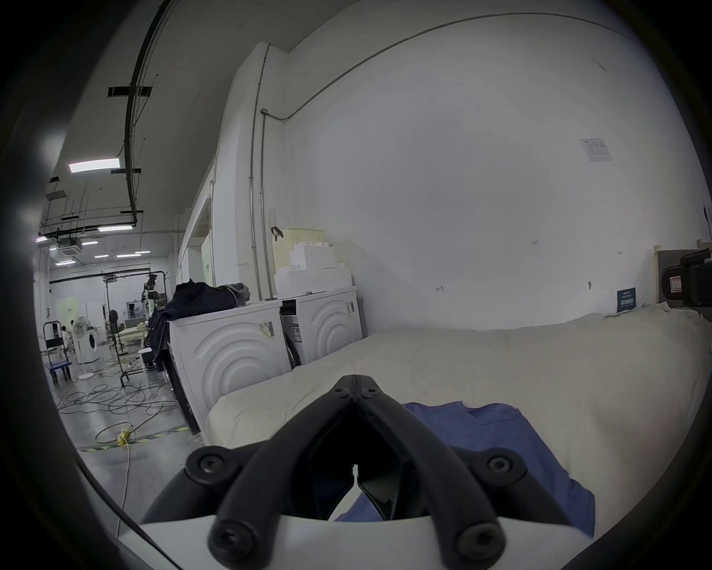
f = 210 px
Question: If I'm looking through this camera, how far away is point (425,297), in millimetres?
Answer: 1353 millimetres

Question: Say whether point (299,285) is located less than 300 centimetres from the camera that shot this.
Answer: Yes

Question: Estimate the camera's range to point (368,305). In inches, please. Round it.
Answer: 65 inches

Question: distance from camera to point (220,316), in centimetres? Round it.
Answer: 76 centimetres

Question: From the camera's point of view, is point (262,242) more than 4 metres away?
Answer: No

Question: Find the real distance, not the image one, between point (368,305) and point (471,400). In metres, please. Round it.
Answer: 1.21 metres

